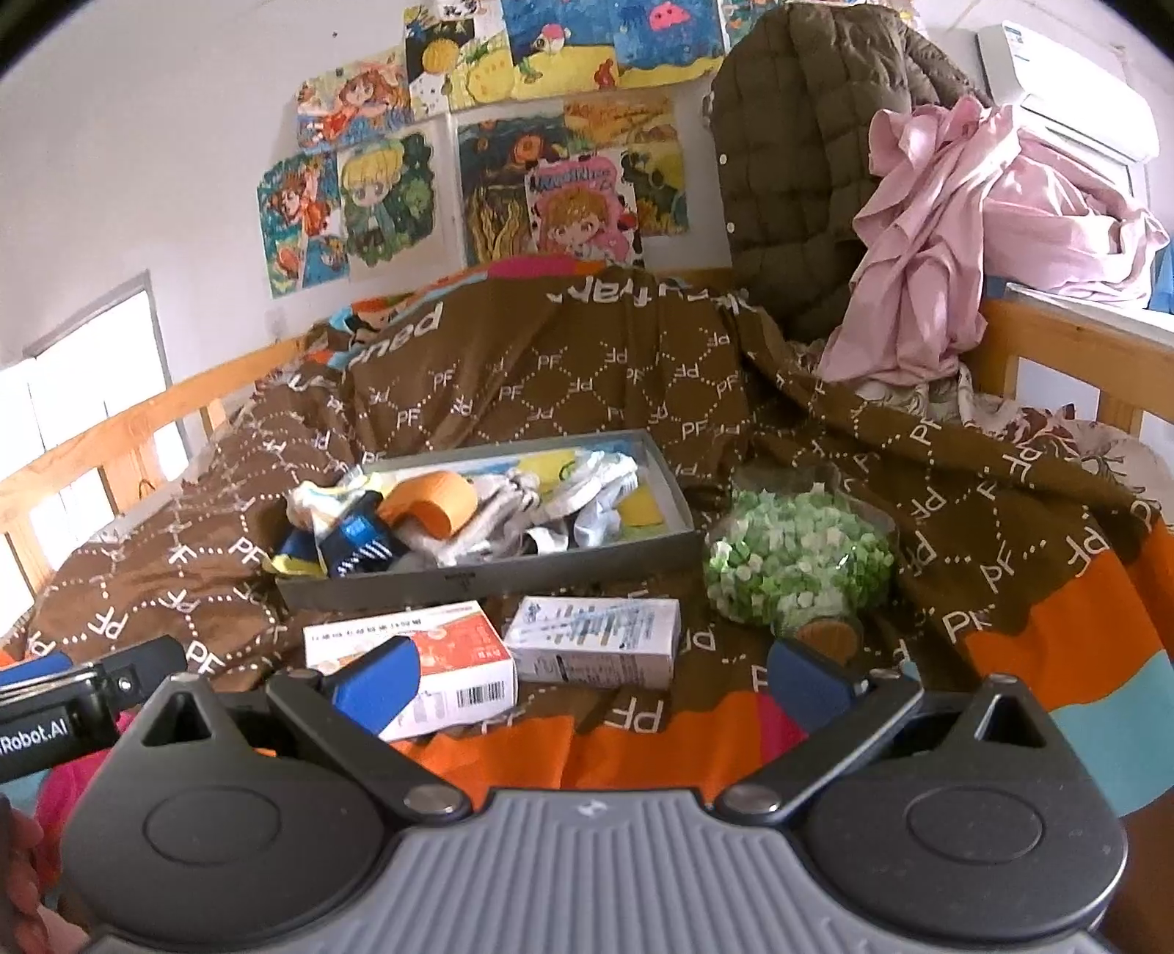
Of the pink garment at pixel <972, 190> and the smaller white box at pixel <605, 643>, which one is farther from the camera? The pink garment
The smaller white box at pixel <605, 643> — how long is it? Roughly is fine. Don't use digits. One hundred fifteen millimetres
